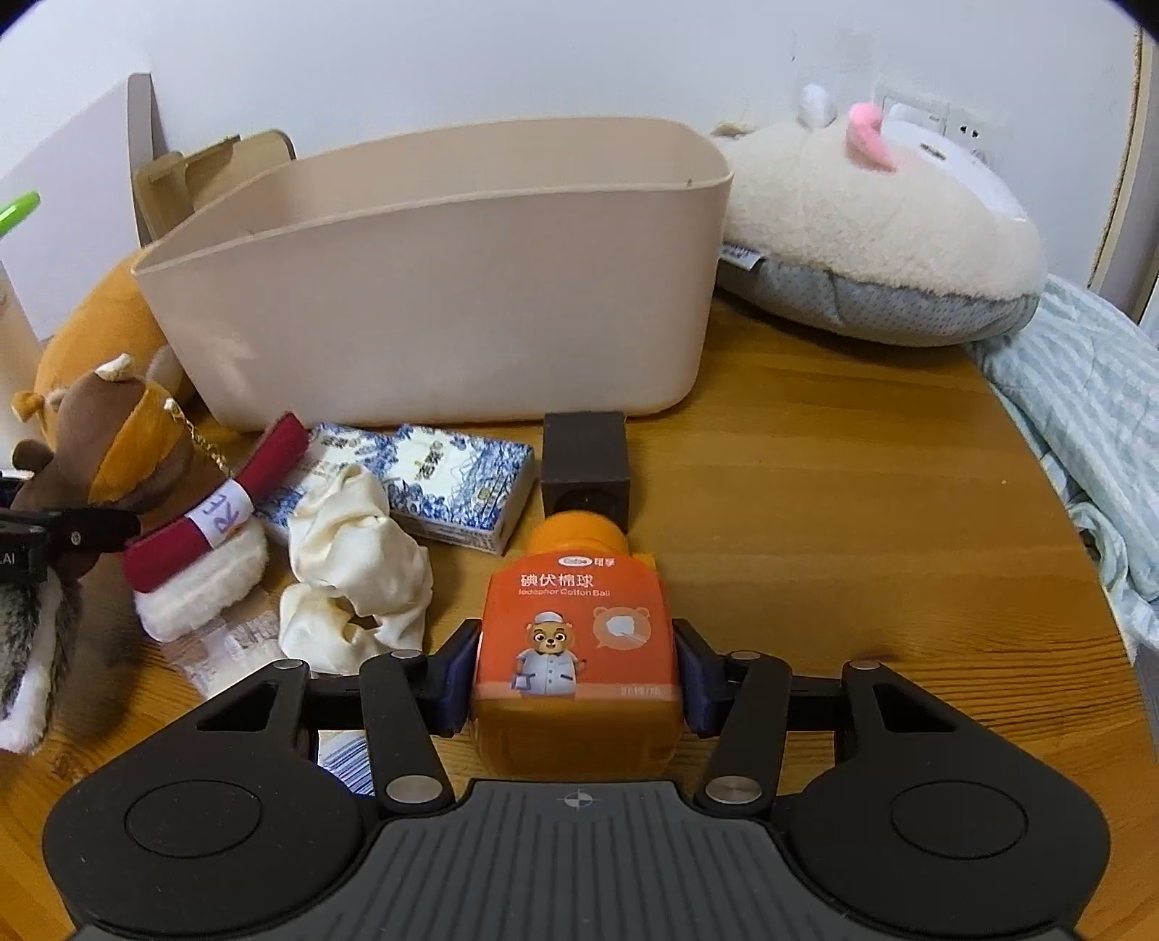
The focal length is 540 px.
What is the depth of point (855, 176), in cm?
21.4
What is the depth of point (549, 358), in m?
0.218
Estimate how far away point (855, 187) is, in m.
0.213
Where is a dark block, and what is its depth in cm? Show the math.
Location: (585, 472)
Edges: (541, 472), (629, 472)
Apparent span = 629 - 541 = 88 px
Real span: about 3.2 cm
Depth = focal length * real span / apparent span = 540 * 3.2 / 88 = 19.6 cm
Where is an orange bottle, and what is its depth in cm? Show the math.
Location: (577, 684)
Edges: (479, 645), (674, 645)
Apparent span = 674 - 479 = 195 px
Real span: about 4.2 cm
Depth = focal length * real span / apparent span = 540 * 4.2 / 195 = 11.6 cm
